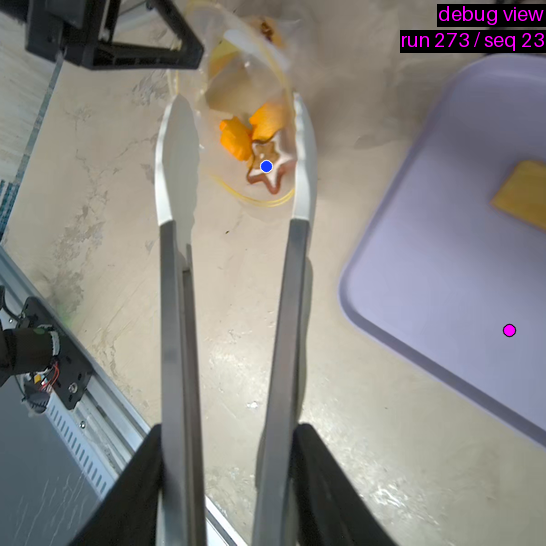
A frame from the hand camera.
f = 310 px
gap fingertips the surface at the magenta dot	23.7 cm
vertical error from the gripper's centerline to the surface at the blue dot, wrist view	3.8 cm up
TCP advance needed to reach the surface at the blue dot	25.5 cm
